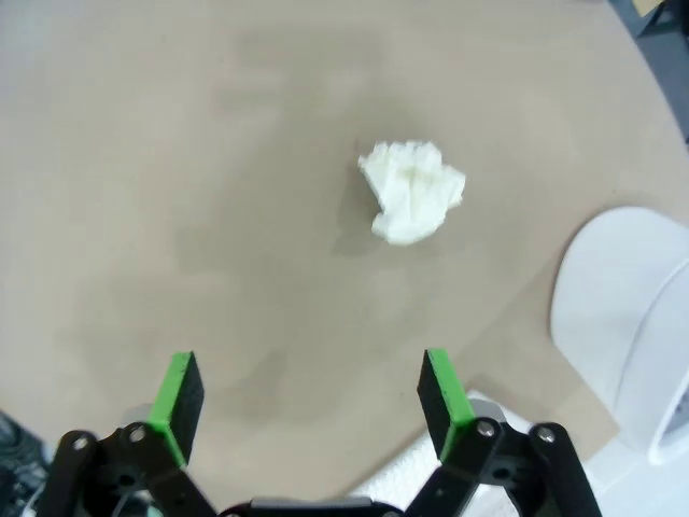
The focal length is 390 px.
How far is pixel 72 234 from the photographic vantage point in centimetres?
20.7

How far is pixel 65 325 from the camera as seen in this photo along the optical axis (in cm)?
23.2

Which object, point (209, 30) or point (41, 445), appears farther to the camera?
point (41, 445)

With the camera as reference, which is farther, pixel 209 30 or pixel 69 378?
pixel 69 378

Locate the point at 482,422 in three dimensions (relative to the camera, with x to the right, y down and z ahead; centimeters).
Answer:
(3.7, 4.2, 9.6)

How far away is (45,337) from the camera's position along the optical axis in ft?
0.768

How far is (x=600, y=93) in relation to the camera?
0.206m

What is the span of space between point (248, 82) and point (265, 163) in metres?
0.046

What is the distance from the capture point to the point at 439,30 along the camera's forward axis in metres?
0.185

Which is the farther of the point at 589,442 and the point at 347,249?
the point at 589,442

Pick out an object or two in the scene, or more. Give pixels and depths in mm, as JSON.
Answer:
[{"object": "ball", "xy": [411, 193], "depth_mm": 189}]

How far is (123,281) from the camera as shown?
0.225m

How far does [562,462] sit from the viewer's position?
7.7 cm

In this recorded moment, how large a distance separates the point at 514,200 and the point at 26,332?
36.9cm

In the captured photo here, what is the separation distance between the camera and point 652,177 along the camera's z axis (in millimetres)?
236

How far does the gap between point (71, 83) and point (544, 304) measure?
1.154 ft

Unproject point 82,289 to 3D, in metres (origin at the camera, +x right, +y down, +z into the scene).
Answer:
(-0.177, 0.015, 0.223)

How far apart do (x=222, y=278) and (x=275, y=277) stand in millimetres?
33
